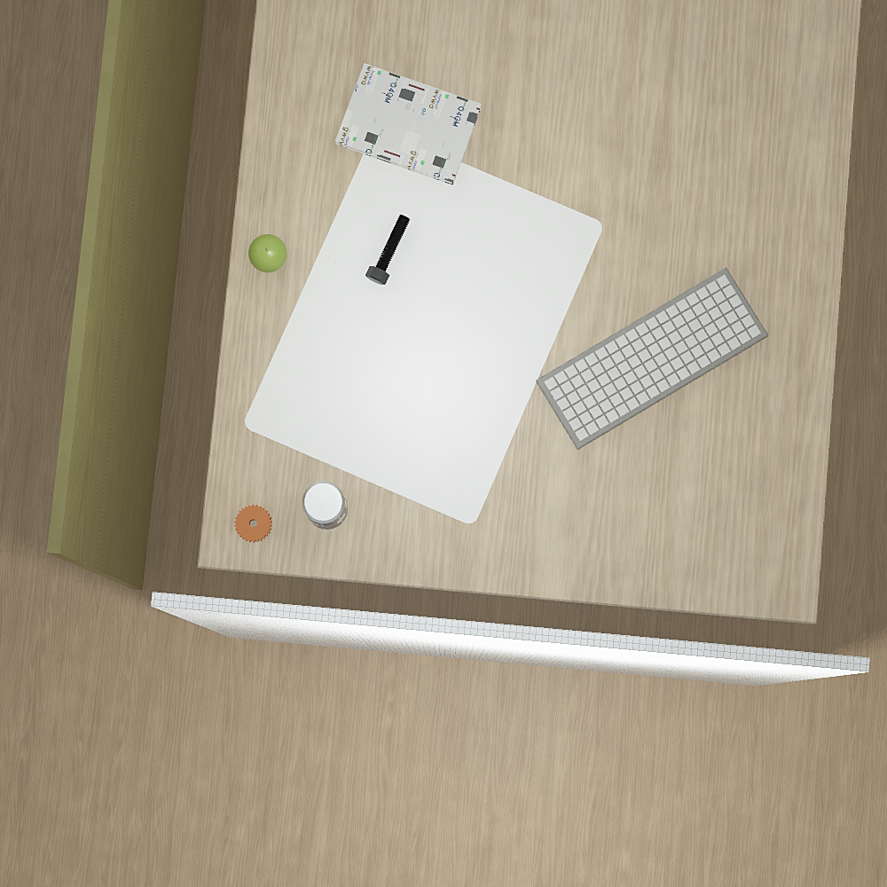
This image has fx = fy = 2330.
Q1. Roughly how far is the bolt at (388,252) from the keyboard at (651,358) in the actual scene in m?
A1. 0.46 m

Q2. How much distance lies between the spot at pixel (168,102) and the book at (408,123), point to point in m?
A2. 0.64 m

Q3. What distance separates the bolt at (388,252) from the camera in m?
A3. 3.74 m

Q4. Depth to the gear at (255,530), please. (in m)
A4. 3.70 m

